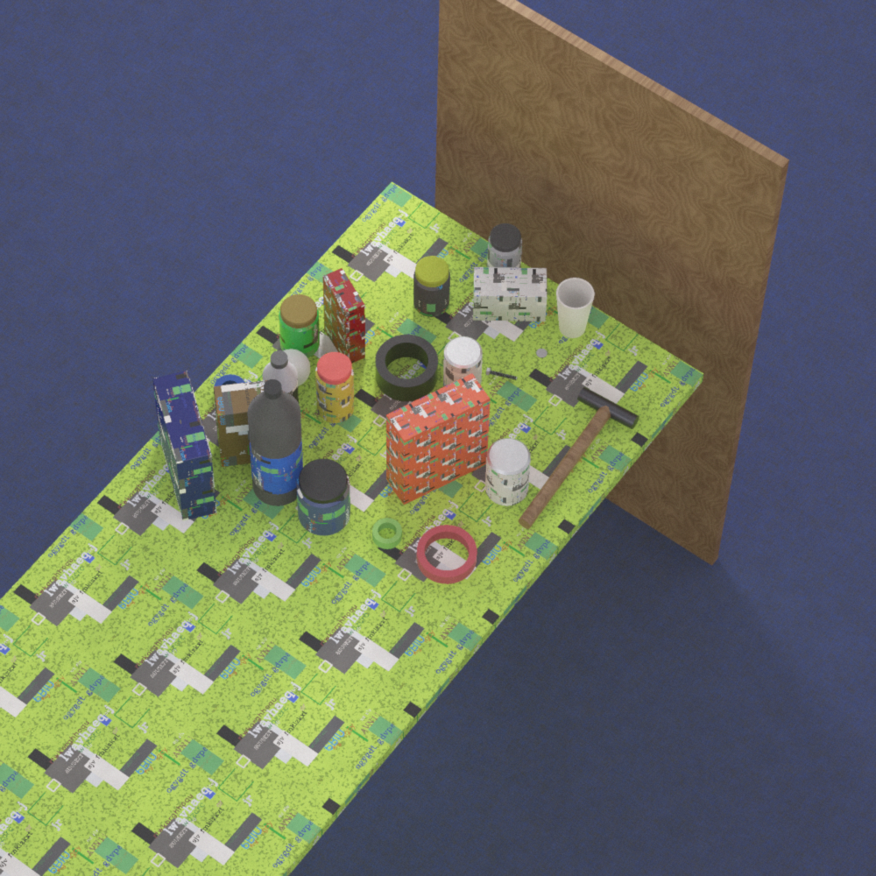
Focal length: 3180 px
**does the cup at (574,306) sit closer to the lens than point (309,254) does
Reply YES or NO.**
YES

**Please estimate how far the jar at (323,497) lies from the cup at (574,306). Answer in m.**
0.63 meters

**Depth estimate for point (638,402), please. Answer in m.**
5.57 meters

